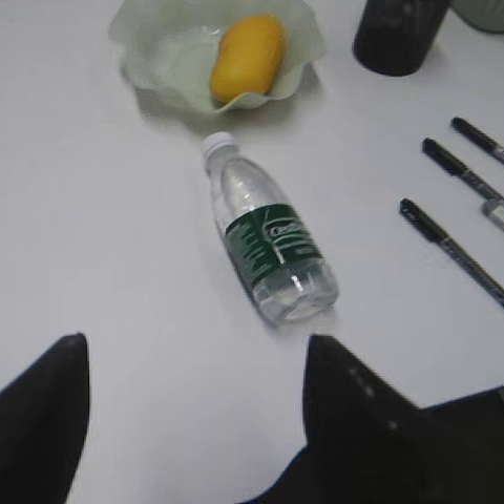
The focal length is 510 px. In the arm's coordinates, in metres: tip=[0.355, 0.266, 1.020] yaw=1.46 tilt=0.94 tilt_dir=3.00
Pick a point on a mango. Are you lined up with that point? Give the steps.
Mango: pixel (250, 57)
Going straight down, the gripper lands at: (170, 494)
Gap right in the picture: about 0.068 m
Gap up in the picture: about 0.368 m
Picture right, in the arm's axes = (cos(yaw), sin(yaw)) = (cos(1.46), sin(1.46)) = (0.111, 0.994)
Picture up, in the arm's axes = (-sin(yaw), cos(yaw)) = (-0.994, 0.111)
Move = gap right * picture right + gap up * picture up = 0.068 * (0.111, 0.994) + 0.368 * (-0.994, 0.111) = (-0.358, 0.108) m
Goal = tip + move = (0.355, 0.266) + (-0.358, 0.108) = (-0.003, 0.374) m
Distance to move = sqrt((-0.358)^2 + 0.108^2) = 0.374 m
Lined up (within 0.02 m)? 0.374 >= 0.02, so no
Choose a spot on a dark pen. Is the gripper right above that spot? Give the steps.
Dark pen: pixel (432, 231)
Going straight down, the gripper lands at: (170, 494)
Gap right in the picture: about 0.217 m
Gap up in the picture: about 0.202 m
Picture right, in the arm's axes = (cos(yaw), sin(yaw)) = (cos(1.46), sin(1.46)) = (0.111, 0.994)
Picture up, in the arm's axes = (-sin(yaw), cos(yaw)) = (-0.994, 0.111)
Move = gap right * picture right + gap up * picture up = 0.217 * (0.111, 0.994) + 0.202 * (-0.994, 0.111) = (-0.177, 0.238) m
Goal = tip + move = (0.355, 0.266) + (-0.177, 0.238) = (0.178, 0.504) m
Distance to move = sqrt((-0.177)^2 + 0.238^2) = 0.297 m
Lined up (within 0.02 m)? 0.297 >= 0.02, so no
